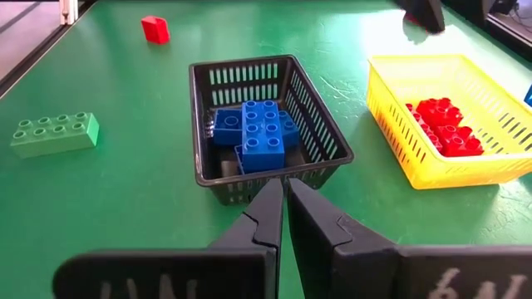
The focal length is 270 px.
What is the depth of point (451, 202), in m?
0.230
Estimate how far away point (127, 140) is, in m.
0.273
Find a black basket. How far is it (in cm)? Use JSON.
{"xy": [199, 124], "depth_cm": 22.2}
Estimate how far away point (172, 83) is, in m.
0.342
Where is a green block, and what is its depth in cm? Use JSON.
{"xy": [54, 132], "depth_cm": 24.9}
